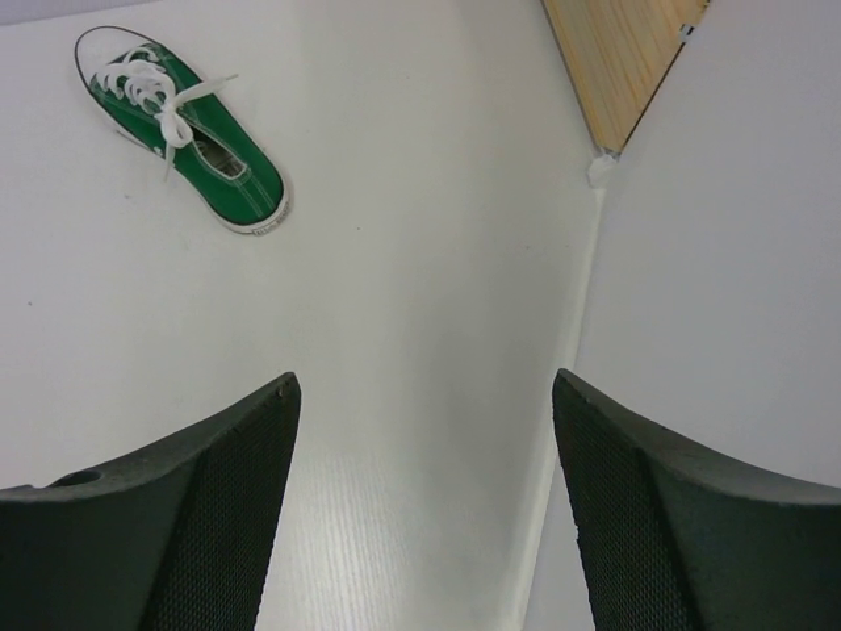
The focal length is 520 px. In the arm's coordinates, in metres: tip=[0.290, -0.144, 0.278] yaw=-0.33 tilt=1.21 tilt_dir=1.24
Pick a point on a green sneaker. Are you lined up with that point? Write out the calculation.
Green sneaker: pixel (167, 111)
Spot straight below the gripper: (423, 453)
Error right in the picture ≈ -0.197 m
Error up in the picture ≈ 0.247 m
Picture right, in the arm's axes = (cos(yaw), sin(yaw)) = (cos(-0.33), sin(-0.33)) = (0.946, -0.324)
Picture up, in the arm's axes = (-sin(yaw), cos(yaw)) = (0.324, 0.946)
Move = error right × picture right + error up × picture up = -0.197 × (0.946, -0.324) + 0.247 × (0.324, 0.946) = (-0.106, 0.297) m
Target = tip + move = (0.290, -0.144) + (-0.106, 0.297) = (0.184, 0.153) m
Length of the move = √((-0.106)² + 0.297²) = 0.315 m
Lined up (within 0.02 m)? 0.315 ≥ 0.02, so no
